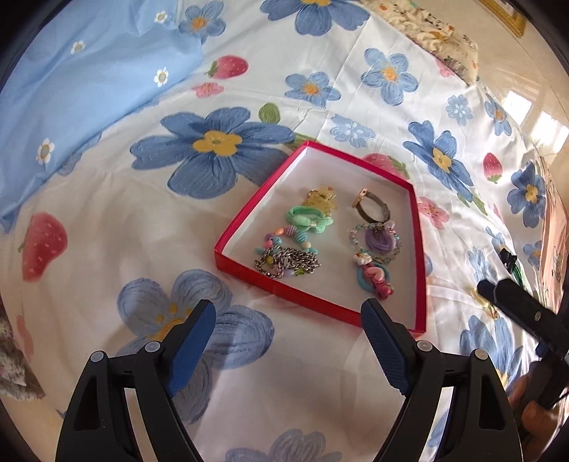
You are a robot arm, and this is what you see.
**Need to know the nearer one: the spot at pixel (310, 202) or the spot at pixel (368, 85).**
The spot at pixel (310, 202)

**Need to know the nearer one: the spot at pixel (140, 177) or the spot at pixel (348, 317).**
The spot at pixel (348, 317)

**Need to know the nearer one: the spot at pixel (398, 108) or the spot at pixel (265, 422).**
The spot at pixel (265, 422)

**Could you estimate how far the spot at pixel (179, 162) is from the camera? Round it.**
28 centimetres

